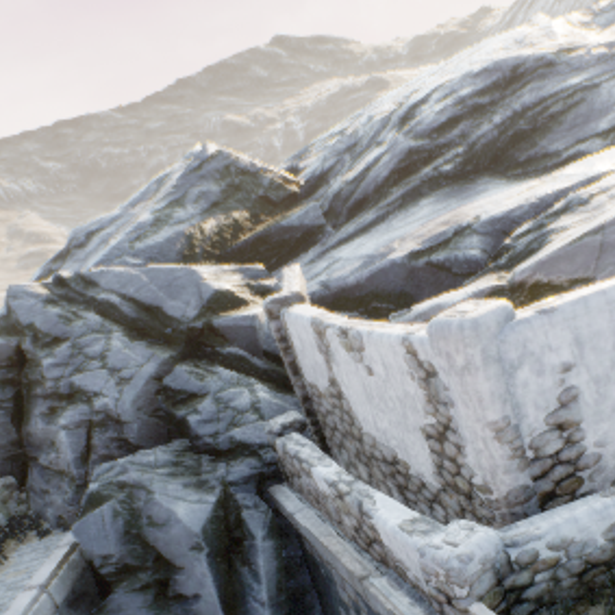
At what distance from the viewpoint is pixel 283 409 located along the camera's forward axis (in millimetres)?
13778

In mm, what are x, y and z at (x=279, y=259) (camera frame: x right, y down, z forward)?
(-697, -1231, 21278)

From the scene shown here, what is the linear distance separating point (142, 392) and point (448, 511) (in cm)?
748

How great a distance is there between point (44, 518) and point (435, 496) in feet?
33.8

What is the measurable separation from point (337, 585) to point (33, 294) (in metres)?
9.73

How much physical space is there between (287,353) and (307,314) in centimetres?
140

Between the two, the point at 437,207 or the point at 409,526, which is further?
the point at 437,207

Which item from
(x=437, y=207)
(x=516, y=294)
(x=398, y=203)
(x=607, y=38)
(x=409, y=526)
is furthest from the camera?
(x=607, y=38)

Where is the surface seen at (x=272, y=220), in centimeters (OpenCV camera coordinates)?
(-92, -247, 2272)

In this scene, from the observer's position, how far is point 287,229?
21.2 meters

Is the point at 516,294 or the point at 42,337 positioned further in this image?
the point at 42,337

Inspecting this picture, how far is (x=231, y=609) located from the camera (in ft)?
39.8

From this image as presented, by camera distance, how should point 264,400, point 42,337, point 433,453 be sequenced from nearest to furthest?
point 433,453
point 264,400
point 42,337

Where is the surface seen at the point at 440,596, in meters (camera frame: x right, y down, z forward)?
(1.37, 2.98, 6.68)

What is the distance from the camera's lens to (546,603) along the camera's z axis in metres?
6.66

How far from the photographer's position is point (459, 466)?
7674mm

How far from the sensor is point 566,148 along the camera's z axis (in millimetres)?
18758

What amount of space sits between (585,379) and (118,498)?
909 centimetres

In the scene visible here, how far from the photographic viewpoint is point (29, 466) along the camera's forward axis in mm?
16543

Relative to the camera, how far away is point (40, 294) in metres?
16.5

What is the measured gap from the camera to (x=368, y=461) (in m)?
10.8

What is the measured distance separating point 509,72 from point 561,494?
57.1 ft

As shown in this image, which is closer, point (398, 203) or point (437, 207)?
point (437, 207)
